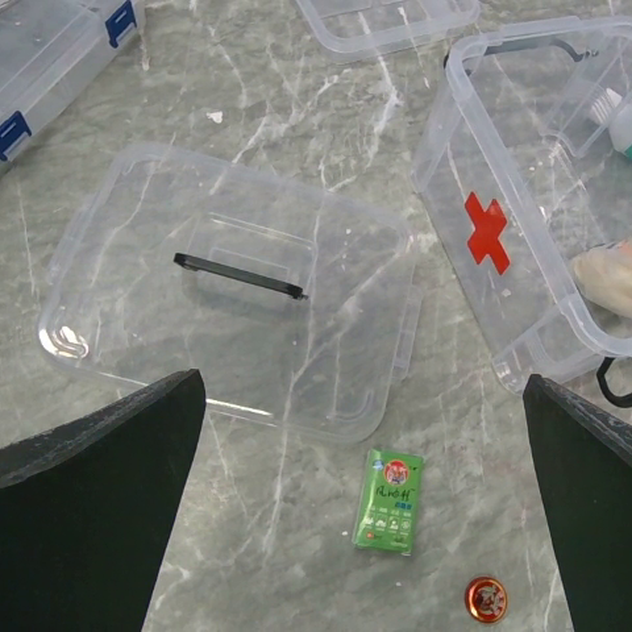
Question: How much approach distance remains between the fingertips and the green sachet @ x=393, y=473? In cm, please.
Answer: 6.7

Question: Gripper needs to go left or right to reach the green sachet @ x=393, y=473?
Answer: right

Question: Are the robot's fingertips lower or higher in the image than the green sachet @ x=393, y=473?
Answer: higher

